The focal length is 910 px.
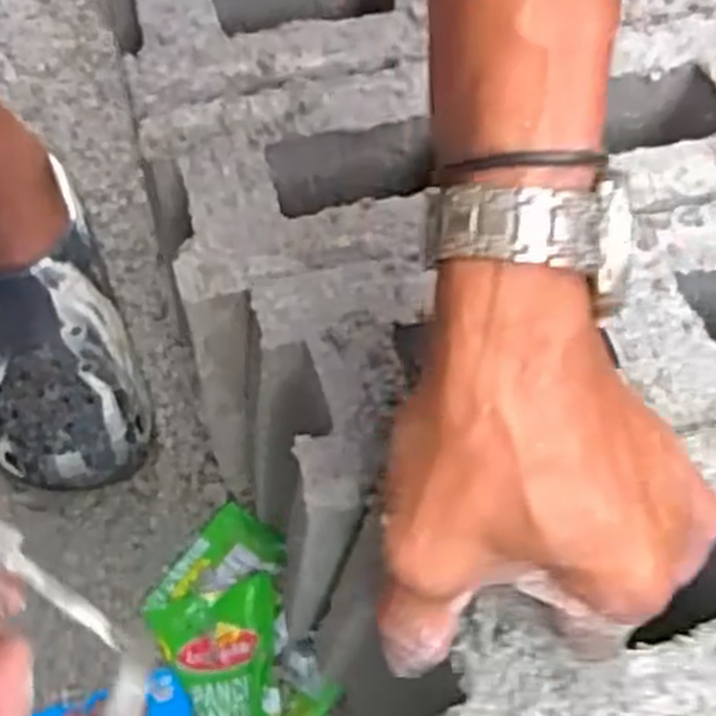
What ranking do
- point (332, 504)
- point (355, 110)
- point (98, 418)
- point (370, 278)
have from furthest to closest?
point (98, 418) → point (355, 110) → point (370, 278) → point (332, 504)

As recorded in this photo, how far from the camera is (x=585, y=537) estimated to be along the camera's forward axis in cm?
23.5

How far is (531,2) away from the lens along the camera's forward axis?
8.82 inches

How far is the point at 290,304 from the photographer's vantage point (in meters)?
0.343

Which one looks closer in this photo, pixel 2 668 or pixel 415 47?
pixel 2 668

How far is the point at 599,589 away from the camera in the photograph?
239 millimetres

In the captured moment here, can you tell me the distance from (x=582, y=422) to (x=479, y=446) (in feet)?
0.093

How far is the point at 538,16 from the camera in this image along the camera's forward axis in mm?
225

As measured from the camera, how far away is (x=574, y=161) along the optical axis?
228mm

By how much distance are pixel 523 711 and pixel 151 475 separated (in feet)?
1.196

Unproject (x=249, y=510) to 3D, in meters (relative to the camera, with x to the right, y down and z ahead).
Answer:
(-0.068, 0.096, 0.557)

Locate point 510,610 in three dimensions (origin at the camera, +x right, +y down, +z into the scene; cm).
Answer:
(4.6, 7.7, 27.1)

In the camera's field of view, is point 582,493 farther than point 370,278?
No

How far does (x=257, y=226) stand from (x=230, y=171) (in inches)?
1.18

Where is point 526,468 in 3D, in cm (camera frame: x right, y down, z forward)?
(4.3, 2.9, 23.3)

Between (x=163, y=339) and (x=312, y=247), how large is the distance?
0.297m

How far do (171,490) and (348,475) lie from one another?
0.951 ft

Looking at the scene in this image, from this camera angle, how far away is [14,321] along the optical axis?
0.565 metres

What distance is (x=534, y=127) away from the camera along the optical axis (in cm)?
22.7

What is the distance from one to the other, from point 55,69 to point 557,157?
2.074ft

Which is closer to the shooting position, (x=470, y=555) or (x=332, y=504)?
(x=470, y=555)

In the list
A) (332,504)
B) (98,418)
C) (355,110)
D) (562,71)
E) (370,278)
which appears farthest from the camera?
(98,418)

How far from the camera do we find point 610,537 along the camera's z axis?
23.6 cm
